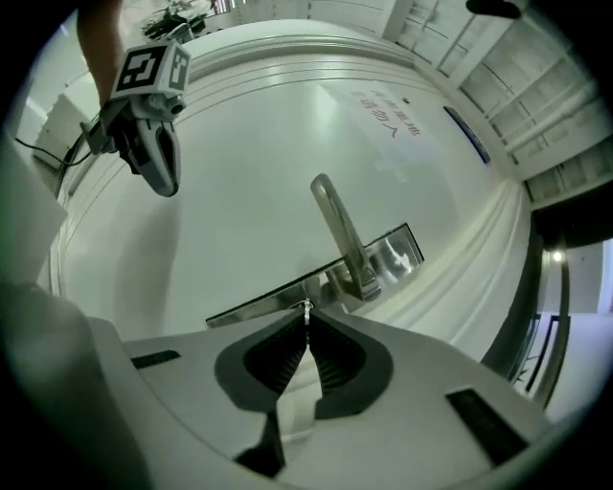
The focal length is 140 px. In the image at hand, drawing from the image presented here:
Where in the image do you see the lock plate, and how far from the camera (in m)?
(288, 292), 0.176 m

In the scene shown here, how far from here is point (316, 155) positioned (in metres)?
0.224

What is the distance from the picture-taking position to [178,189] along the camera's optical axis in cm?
19.6

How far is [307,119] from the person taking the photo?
0.235 metres

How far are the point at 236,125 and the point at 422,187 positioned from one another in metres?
0.385

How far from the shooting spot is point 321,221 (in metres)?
0.205

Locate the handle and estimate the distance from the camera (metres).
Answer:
(340, 231), 0.134 metres

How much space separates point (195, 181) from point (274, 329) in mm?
268

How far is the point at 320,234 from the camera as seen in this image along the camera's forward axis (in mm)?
201

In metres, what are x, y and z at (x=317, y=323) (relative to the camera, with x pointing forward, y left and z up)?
(0.095, -0.006, -0.059)

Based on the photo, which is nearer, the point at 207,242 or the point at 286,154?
the point at 207,242

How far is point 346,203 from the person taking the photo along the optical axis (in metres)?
0.212

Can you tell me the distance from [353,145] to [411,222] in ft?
0.561

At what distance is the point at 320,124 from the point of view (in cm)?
23.5

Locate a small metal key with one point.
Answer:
(306, 307)

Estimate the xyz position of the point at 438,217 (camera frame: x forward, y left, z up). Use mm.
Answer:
(219, -246, 45)

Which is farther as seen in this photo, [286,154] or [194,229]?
[286,154]

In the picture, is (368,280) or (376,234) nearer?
(368,280)

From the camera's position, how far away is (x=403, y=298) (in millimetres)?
169

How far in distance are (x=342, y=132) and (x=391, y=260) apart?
0.247m
